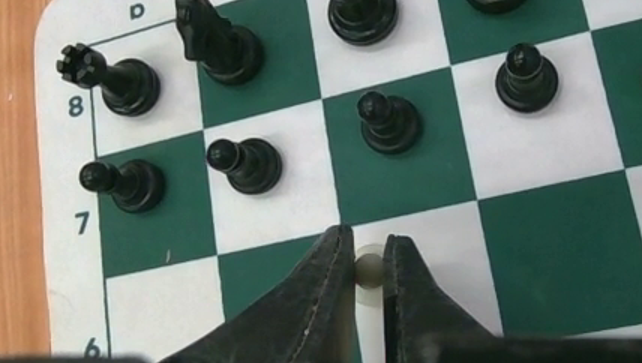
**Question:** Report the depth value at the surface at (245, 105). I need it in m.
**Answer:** 0.190 meters

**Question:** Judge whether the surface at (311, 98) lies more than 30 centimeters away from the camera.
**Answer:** no

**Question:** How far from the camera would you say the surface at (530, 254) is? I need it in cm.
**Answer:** 15.6 centimeters

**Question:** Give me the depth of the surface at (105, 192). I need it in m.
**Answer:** 0.184 meters

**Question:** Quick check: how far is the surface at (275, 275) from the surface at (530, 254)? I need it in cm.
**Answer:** 6.8 centimeters

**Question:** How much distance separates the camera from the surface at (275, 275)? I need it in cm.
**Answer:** 17.9 centimeters

